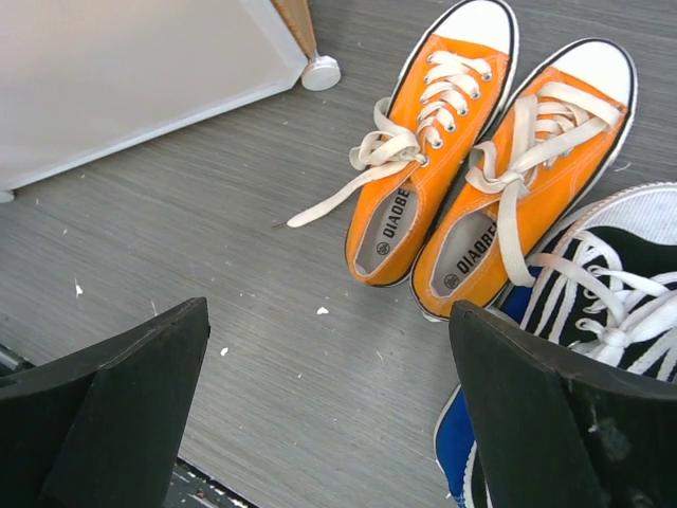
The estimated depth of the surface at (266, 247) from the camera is 400 millimeters.
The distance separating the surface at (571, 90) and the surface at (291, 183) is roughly 240 millimeters.
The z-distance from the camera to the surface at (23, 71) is 292 millimeters.
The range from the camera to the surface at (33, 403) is 64 millimeters.
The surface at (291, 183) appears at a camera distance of 399 millimeters.
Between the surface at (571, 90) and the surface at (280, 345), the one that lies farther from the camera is the surface at (280, 345).
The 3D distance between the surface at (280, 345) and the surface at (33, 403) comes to 330 millimeters.
